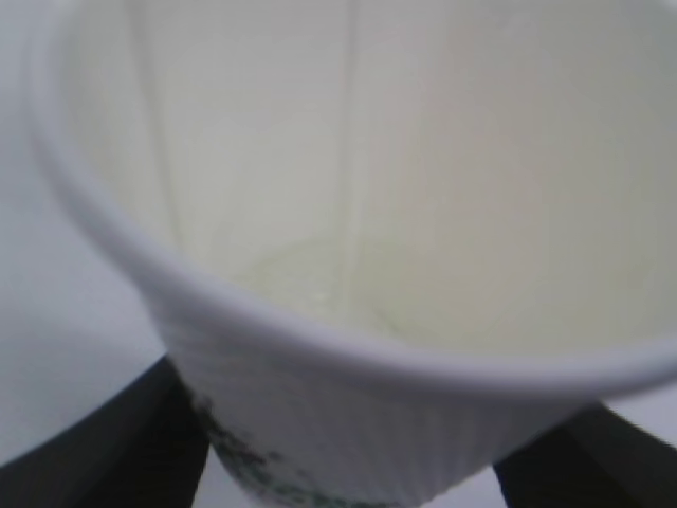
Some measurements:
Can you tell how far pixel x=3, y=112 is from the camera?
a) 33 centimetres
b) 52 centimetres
a
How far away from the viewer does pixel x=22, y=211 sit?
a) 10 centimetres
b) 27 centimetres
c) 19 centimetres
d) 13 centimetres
b
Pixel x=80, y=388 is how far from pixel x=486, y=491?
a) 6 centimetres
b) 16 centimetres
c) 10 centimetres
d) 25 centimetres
b
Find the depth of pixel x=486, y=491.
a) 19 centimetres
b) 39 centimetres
a
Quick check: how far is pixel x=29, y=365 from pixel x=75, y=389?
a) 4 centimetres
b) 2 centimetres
b
